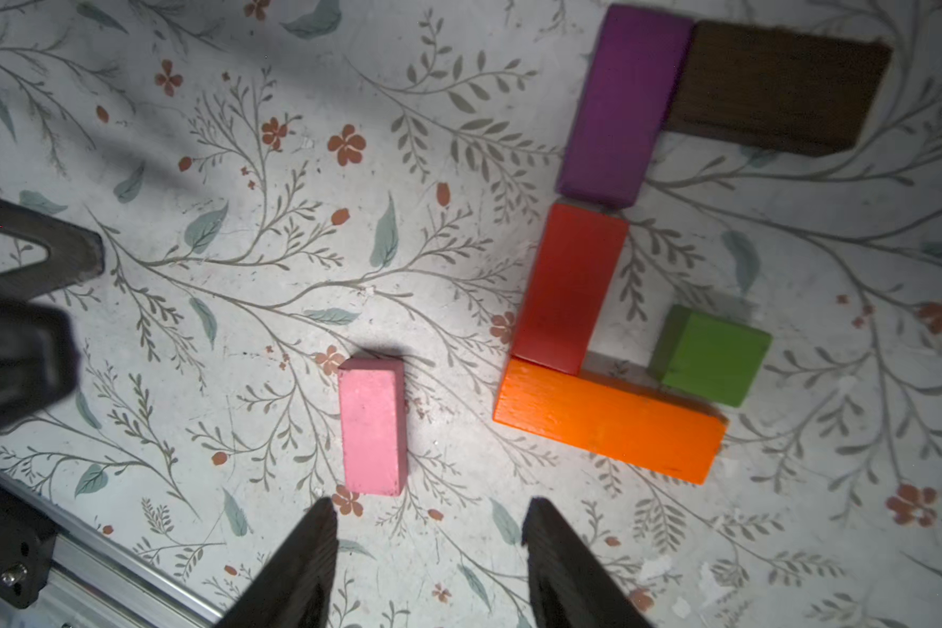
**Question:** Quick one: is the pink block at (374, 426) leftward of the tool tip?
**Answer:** Yes

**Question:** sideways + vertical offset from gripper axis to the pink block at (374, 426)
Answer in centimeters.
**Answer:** Move 3.0cm to the left and 3.2cm down.

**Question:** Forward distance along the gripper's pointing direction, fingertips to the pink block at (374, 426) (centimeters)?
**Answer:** The pink block at (374, 426) is 6.7cm ahead.

